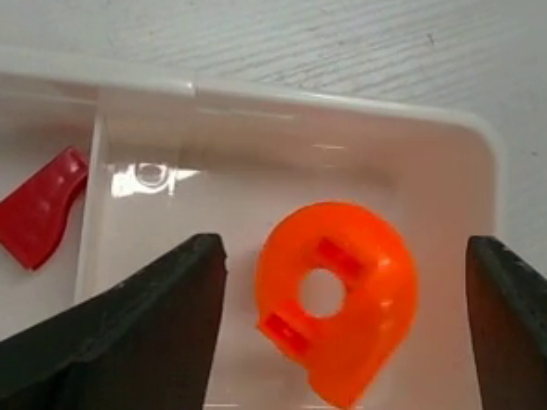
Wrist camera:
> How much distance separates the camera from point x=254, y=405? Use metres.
0.235
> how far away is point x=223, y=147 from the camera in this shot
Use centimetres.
23.0
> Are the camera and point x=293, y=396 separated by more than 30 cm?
No
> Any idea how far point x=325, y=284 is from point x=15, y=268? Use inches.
3.6
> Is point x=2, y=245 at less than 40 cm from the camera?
Yes
